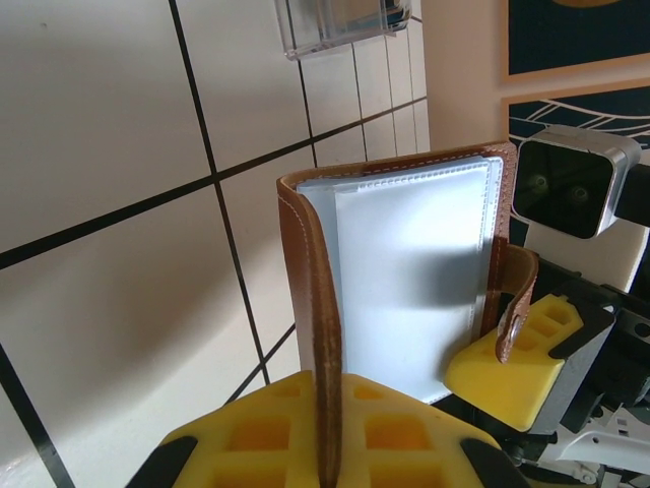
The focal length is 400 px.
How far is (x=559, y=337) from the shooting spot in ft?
0.504

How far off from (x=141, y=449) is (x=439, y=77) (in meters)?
0.631

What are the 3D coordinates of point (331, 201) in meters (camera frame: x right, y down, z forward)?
(0.002, -0.012, 0.110)

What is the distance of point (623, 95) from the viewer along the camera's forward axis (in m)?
0.555

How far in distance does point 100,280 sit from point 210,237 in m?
0.054

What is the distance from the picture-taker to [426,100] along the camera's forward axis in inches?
23.28

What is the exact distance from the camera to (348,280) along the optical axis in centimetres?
12.0

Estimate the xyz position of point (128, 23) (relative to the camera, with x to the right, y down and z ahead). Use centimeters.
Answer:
(-6.7, -7.7, 13.8)

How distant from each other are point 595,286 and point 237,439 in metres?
0.178

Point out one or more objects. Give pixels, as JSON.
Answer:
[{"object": "clear sleeves", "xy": [406, 275]}]

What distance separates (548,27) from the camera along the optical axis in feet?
1.828

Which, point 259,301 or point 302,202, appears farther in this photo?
point 259,301

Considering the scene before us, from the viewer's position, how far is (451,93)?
623 millimetres

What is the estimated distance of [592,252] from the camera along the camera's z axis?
0.197 meters

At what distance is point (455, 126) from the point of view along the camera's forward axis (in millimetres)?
639

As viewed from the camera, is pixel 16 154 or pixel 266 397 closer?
pixel 266 397

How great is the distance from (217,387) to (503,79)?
0.609 metres

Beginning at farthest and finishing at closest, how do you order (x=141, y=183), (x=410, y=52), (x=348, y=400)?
(x=410, y=52), (x=141, y=183), (x=348, y=400)
